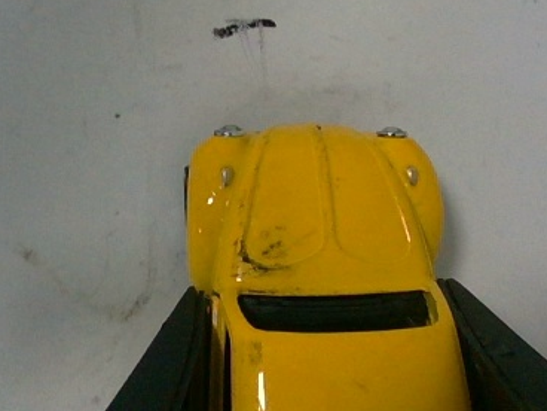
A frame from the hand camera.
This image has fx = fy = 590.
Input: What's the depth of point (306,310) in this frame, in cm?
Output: about 8.9 cm
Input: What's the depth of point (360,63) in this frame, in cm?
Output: about 13.6 cm
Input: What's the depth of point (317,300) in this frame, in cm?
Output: about 9.0 cm
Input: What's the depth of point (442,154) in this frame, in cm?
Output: about 13.2 cm
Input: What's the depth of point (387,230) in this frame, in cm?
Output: about 9.7 cm
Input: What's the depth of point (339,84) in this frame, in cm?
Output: about 13.3 cm
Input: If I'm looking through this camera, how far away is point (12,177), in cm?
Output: about 11.5 cm
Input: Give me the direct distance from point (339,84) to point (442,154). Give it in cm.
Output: about 2.8 cm
